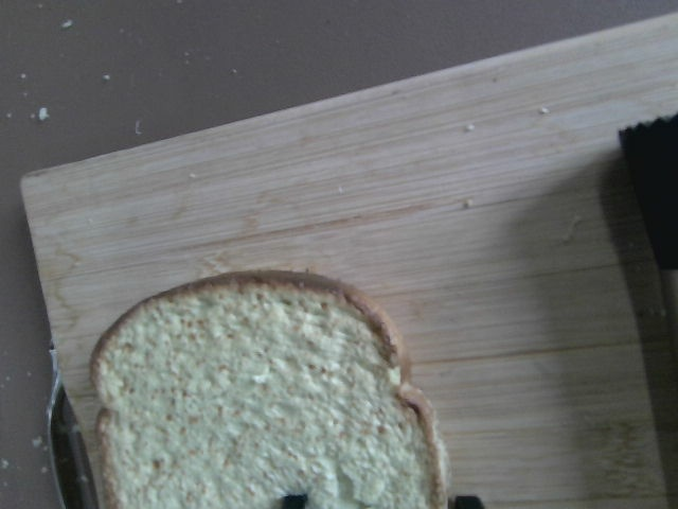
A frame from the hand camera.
The surface at (189, 415) lies at roughly fifteen centimetres from the camera.
The depth of the surface at (185, 438) is fifteen centimetres.
The range from the camera to the surface at (547, 460) is fourteen centimetres.
The surface at (545, 494) is at a depth of fifteen centimetres.
